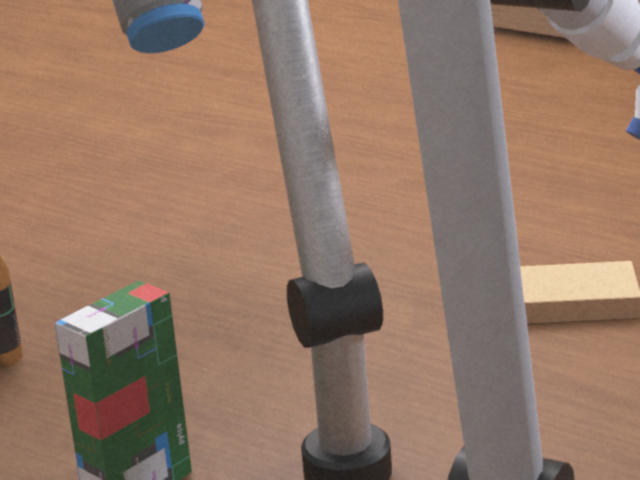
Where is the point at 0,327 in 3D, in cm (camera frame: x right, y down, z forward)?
(-30.3, 8.3, 170.1)

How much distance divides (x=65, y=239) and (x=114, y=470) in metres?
0.551

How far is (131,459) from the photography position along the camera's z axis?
57.97 inches

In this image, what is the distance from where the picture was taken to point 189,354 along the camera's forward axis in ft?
5.632

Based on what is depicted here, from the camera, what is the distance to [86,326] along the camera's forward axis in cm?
141.3

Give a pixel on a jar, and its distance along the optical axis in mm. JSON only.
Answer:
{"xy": [159, 23], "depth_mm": 1736}

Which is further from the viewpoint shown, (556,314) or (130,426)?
(556,314)

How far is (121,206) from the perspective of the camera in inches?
80.09

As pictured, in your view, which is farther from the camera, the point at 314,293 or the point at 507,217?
the point at 314,293

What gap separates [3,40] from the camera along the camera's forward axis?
101.62 inches

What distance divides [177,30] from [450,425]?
48.7cm

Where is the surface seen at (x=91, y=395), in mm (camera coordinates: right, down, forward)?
(-181, 123, 1425)

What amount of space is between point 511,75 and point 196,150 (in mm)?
434

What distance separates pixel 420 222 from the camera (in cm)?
193.9

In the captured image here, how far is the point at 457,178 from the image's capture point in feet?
3.436

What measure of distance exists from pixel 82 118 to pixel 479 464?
120.9 cm

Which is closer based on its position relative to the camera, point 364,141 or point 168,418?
point 168,418

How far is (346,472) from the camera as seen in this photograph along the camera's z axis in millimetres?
1464
